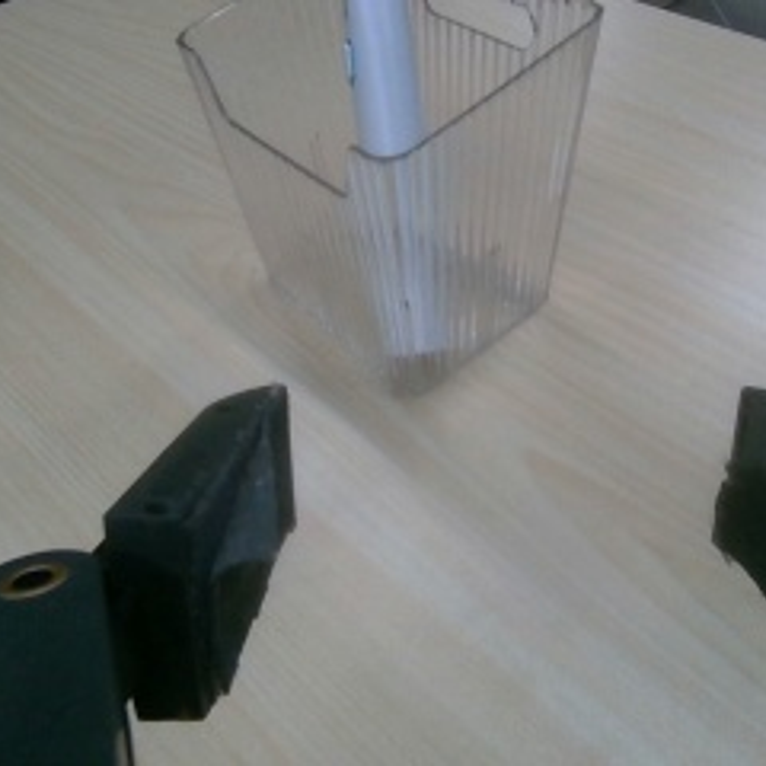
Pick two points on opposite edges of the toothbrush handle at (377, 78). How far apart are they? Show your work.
True size ≈ 1.9 cm
Edge pixels: (353, 81), (417, 74)
Size in the image = √((417 − 353)² + (81 − 74)²) = 64 px
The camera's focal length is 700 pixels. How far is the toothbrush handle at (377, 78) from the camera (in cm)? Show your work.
Distance = focal length × true size / size in the image = 700 × 1.9 / 64 = 20.8 cm
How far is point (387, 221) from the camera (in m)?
0.190
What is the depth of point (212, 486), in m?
0.071
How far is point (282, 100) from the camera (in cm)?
26.0
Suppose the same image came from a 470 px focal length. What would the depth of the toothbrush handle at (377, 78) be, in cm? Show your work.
Distance = focal length × true size / size in the image = 470 × 1.9 / 64 = 14.0 cm
